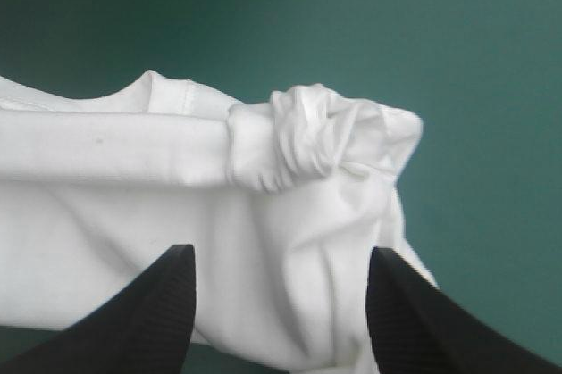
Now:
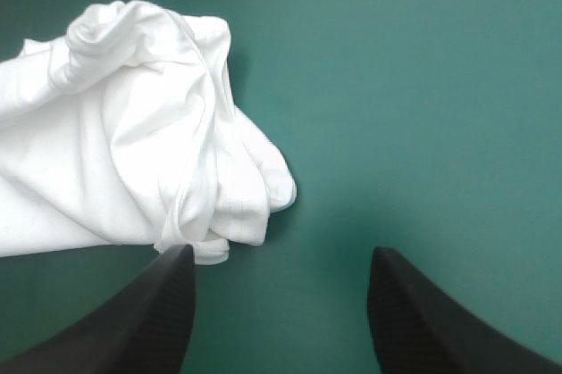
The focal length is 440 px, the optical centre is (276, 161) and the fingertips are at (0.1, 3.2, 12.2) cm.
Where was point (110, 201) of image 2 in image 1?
[240, 304]
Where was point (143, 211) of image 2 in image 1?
[303, 332]
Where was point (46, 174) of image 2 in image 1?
[155, 245]
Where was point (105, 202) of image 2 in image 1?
[234, 304]
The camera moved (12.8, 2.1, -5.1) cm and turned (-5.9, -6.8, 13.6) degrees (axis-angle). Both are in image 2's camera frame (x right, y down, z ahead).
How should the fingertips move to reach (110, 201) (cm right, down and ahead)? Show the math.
In image 1: (240, 304)
Lens distortion: small
Without the rotation = (240, 304) rotated by (5.9, 6.8, -13.6) degrees = (321, 254)
Disparity in x = 321 - 110 = 211 px
Pixels from centre = 321 - 276 = 45 px
Depth = (focal length · move right - pixels from centre · move ahead) / disparity = (440 · 12.8 - 45 · (-5.1)) / 211 = (5632 - (-229.5)) / 211 = 5861.5 / 211 = 27.8 cm
Right of the camera = (x - centre x) · depth / focal length = (110 - 276) · 27.8 / 440 = -10.5 cm
Down from the camera = (y - centre y) · depth / focal length = (201 - 161) · 27.8 / 440 = 2.5 cm
Offset = (right, down, depth) - fingertips = (-10.5, 2.5, 27.8) - (0.1, 3.2, 12.2) = (-10.6, -0.7, 15.6) cm
Is that point where the fingertips would close? no
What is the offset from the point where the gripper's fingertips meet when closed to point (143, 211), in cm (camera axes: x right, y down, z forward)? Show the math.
In image 1: (303, 332)
Lens distortion: small
Without the rotation = (303, 332) rotated by (5.9, 6.8, -13.6) degrees = (388, 268)
Disparity in x = 388 - 143 = 245 px
Pixels from centre = 388 - 276 = 112 px
Depth = (focal length · move right - pixels from centre · move ahead) / disparity = (440 · 12.8 - 112 · (-5.1)) / 245 = (5632 - (-571.2)) / 245 = 6203.2 / 245 = 25.3 cm
Right of the camera = (x - centre x) · depth / focal length = (143 - 276) · 25.3 / 440 = -7.6 cm
Down from the camera = (y - centre y) · depth / focal length = (211 - 161) · 25.3 / 440 = 2.9 cm
Offset = (right, down, depth) - fingertips = (-7.6, 2.9, 25.3) - (0.1, 3.2, 12.2) = (-7.7, -0.3, 13.1) cm
Is that point where the fingertips would close? no
